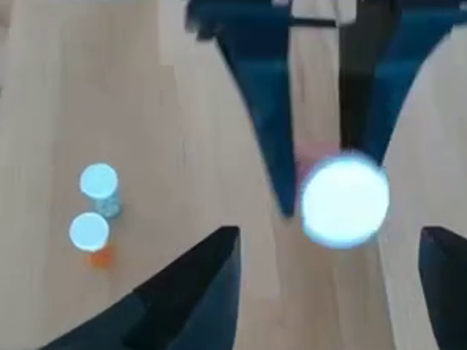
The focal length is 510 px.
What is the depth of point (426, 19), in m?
0.16
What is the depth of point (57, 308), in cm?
39.5
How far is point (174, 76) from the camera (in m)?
0.51
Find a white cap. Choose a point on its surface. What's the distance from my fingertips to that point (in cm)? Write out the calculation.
Where the fingertips would meet: pixel (323, 256), depth ≈ 10.9 cm
White cap: pixel (344, 194), depth ≈ 15.0 cm
Ahead = object depth - fingertip depth = 15.0 - 10.9 = 4.1 cm
Right of the fingertips ≈ 1.0 cm
Down from the fingertips ≈ -1.1 cm
Distance = √(ahead² + right² + down²) = √(4.1² + 1.0² + (-1.1)²) = 4.4 cm
